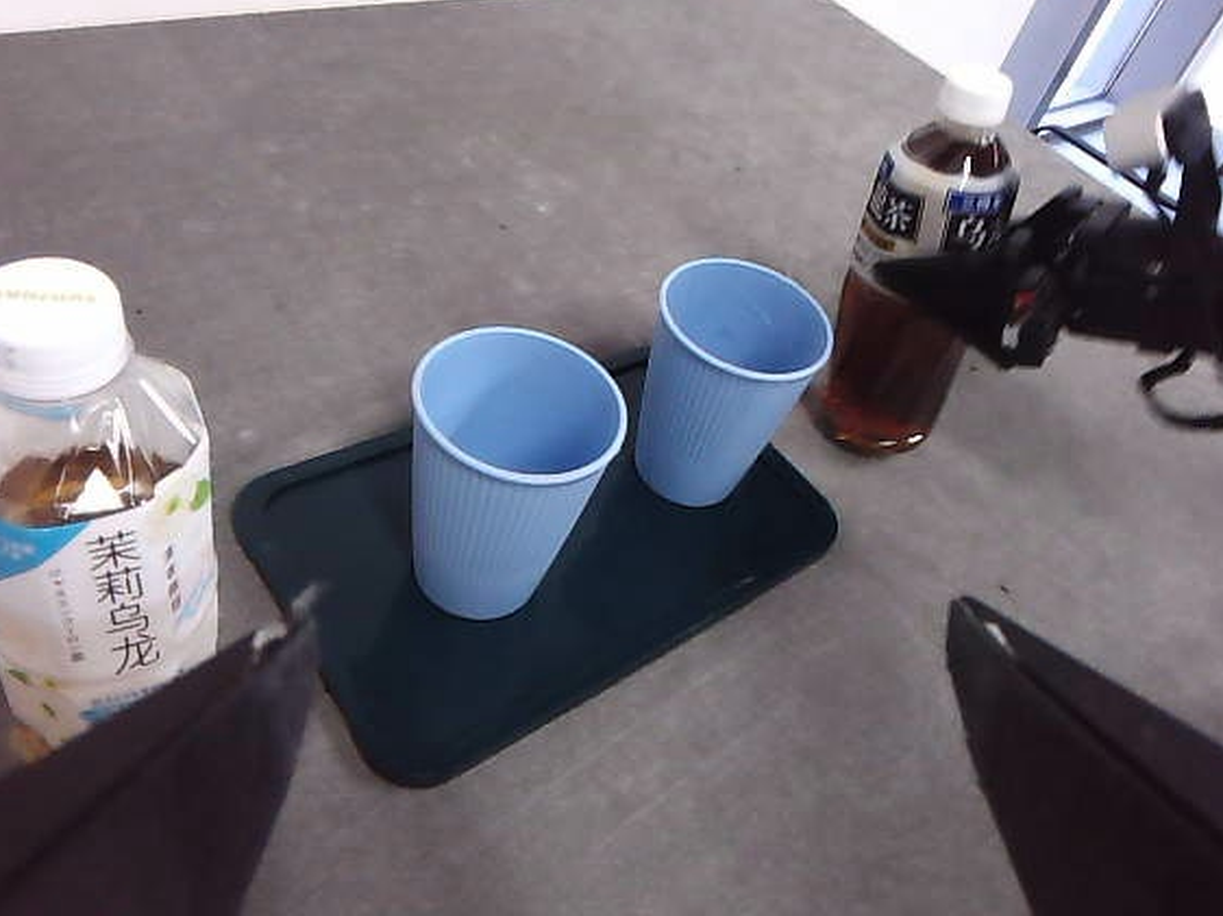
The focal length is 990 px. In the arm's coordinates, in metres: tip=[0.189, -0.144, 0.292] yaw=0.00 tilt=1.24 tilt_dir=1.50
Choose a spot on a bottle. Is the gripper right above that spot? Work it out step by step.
Bottle: pixel (68, 453)
Spot straight below the gripper: below the picture
Error right in the picture: about -0.118 m
Error up in the picture: about 0.094 m
Picture right, in the arm's axes = (cos(yaw), sin(yaw)) = (cos(0.00), sin(0.00)) = (1.000, 0.000)
Picture up, in the arm's axes = (-sin(yaw), cos(yaw)) = (0.000, 1.000)
Move = error right * picture right + error up * picture up = -0.118 * (1.000, 0.000) + 0.094 * (0.000, 1.000) = (-0.118, 0.094) m
New position = tip + move = (0.189, -0.144) + (-0.118, 0.094) = (0.071, -0.050) m
Length of the move = sqrt((-0.118)^2 + 0.094^2) = 0.151 m
Lined up (within 0.02 m)? 0.151 >= 0.02, so no
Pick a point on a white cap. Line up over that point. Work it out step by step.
White cap: pixel (48, 333)
Spot straight below the gripper: below the picture
Error right in the picture: about -0.120 m
Error up in the picture: about 0.099 m
Picture right, in the arm's axes = (cos(yaw), sin(yaw)) = (cos(0.00), sin(0.00)) = (1.000, 0.000)
Picture up, in the arm's axes = (-sin(yaw), cos(yaw)) = (0.000, 1.000)
Move = error right * picture right + error up * picture up = -0.120 * (1.000, 0.000) + 0.099 * (0.000, 1.000) = (-0.120, 0.099) m
New position = tip + move = (0.189, -0.144) + (-0.120, 0.099) = (0.069, -0.045) m
Length of the move = sqrt((-0.120)^2 + 0.099^2) = 0.156 m
Already lined up (within 0.02 m)? 0.156 >= 0.02, so no
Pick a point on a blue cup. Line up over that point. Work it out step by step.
Blue cup: pixel (740, 340)
Spot straight below the gripper: below the picture
Error right in the picture: about 0.093 m
Error up in the picture: about 0.325 m
Picture right, in the arm's axes = (cos(yaw), sin(yaw)) = (cos(0.00), sin(0.00)) = (1.000, 0.000)
Picture up, in the arm's axes = (-sin(yaw), cos(yaw)) = (0.000, 1.000)
Move = error right * picture right + error up * picture up = 0.093 * (1.000, 0.000) + 0.325 * (0.000, 1.000) = (0.093, 0.325) m
New position = tip + move = (0.189, -0.144) + (0.093, 0.325) = (0.282, 0.181) m
Length of the move = sqrt(0.093^2 + 0.325^2) = 0.338 m
Already lined up (within 0.02 m)? 0.338 >= 0.02, so no
